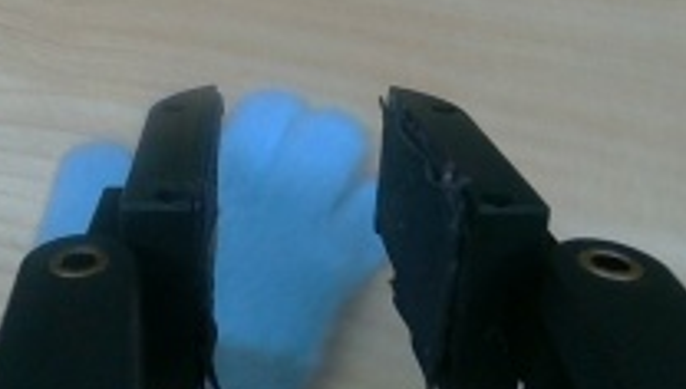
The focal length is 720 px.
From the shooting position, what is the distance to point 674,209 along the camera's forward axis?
195 millimetres

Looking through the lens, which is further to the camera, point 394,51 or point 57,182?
point 394,51

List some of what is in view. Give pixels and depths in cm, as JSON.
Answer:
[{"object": "blurred blue glove", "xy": [281, 219], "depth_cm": 16.8}]

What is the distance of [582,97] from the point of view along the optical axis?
0.689ft

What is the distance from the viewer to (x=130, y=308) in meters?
0.065

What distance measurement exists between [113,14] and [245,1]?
0.041 metres

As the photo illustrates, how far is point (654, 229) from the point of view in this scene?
0.192m

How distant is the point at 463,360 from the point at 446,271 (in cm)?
1.0

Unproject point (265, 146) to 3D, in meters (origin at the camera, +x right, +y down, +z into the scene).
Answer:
(-0.020, -0.012, 0.182)

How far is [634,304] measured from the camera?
7.1 cm

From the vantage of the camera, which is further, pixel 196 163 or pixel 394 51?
pixel 394 51

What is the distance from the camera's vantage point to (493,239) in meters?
0.078

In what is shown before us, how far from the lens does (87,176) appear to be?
0.176 metres

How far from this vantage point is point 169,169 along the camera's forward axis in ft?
0.264

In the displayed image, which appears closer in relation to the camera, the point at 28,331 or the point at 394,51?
the point at 28,331

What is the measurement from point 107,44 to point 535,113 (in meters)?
0.125

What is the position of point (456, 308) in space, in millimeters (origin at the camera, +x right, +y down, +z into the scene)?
(12, 12, 82)
